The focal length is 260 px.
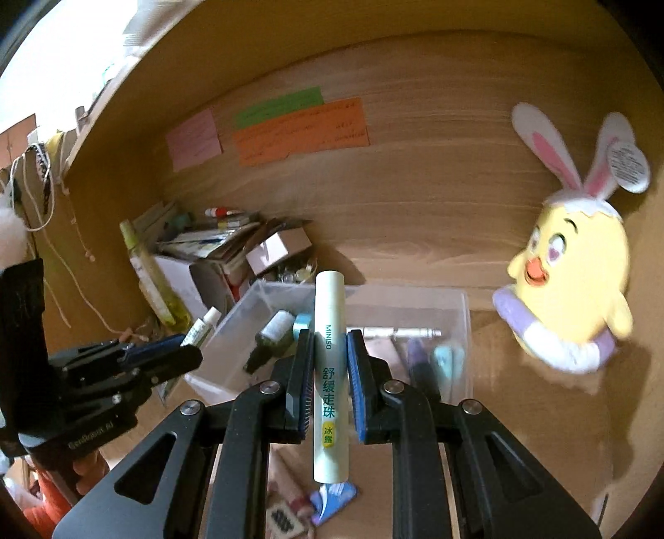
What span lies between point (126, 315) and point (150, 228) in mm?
195

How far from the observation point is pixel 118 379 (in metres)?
0.100

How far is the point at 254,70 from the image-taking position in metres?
0.242

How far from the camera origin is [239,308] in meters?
0.296

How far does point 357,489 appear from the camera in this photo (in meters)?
0.161

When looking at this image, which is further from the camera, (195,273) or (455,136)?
(195,273)

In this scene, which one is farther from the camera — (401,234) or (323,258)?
(323,258)

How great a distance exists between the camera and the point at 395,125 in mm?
260

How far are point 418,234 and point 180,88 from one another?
0.382 meters

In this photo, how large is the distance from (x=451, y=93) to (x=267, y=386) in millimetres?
318

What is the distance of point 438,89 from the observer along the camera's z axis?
0.213 metres

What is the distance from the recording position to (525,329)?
0.571 feet

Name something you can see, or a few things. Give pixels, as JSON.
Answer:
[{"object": "yellow chick plush", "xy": [573, 290]}]

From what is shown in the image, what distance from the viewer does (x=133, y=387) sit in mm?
101

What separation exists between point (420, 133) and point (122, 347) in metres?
0.364

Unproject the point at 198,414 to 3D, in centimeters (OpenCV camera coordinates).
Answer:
(-3.9, 4.2, 6.2)

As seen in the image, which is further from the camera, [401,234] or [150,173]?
[150,173]

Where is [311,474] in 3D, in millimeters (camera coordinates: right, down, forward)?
(-14, 184, 183)
